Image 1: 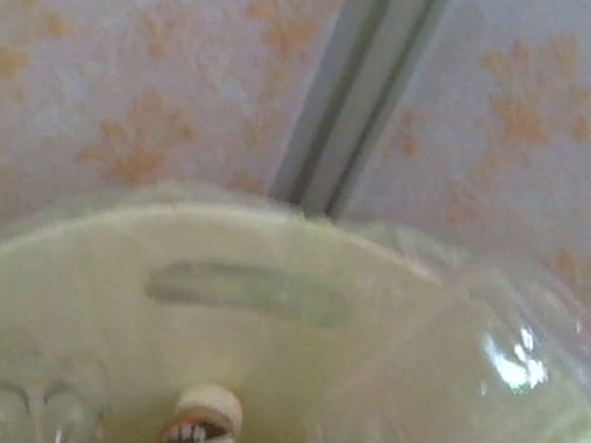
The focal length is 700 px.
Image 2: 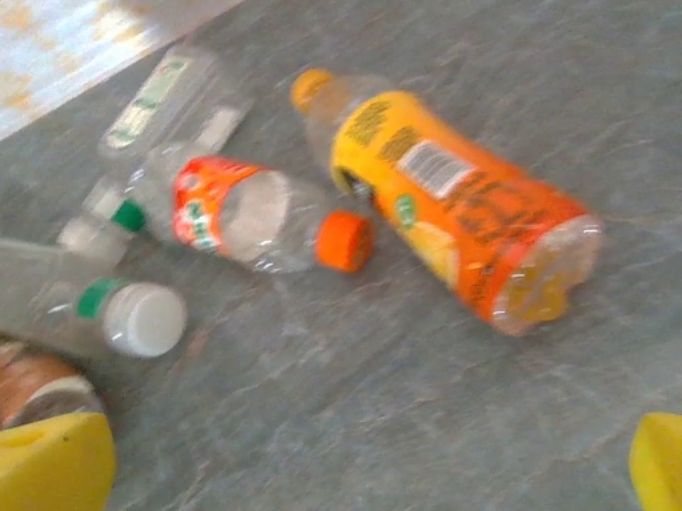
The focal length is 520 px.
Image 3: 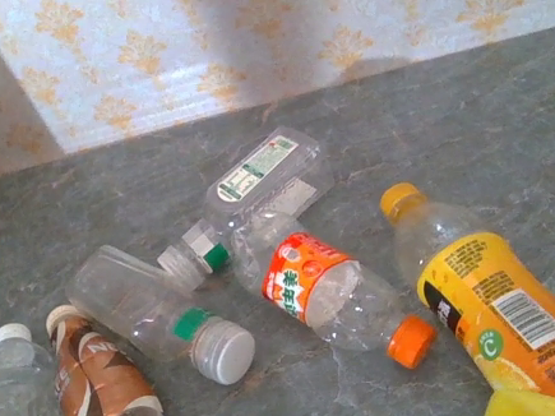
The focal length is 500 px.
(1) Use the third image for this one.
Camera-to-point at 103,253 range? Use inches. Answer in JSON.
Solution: {"value_in": 15.9}
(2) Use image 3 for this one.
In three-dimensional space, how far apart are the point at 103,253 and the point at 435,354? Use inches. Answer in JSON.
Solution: {"value_in": 10.4}
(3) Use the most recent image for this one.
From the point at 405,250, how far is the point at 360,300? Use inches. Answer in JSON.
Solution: {"value_in": 1.8}
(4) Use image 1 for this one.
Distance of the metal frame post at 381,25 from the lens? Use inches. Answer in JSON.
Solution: {"value_in": 12.9}
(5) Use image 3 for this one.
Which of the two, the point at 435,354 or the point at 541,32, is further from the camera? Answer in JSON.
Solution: {"value": "point at 541,32"}
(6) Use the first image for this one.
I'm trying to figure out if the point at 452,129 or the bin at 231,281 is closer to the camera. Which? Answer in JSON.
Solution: {"value": "bin at 231,281"}
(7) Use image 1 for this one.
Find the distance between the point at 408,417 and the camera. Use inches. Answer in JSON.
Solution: {"value_in": 11.8}
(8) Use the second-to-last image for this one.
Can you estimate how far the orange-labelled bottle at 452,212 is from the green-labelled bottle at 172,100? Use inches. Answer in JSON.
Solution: {"value_in": 9.0}
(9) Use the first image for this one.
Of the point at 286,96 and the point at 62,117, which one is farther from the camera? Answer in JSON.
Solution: {"value": "point at 286,96"}
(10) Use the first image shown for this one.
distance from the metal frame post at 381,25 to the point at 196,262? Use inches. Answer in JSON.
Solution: {"value_in": 5.5}
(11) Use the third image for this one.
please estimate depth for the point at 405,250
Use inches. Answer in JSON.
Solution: {"value_in": 13.1}
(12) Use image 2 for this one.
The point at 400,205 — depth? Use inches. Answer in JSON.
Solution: {"value_in": 9.2}
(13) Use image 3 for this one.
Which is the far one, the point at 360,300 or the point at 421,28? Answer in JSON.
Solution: {"value": "point at 421,28"}
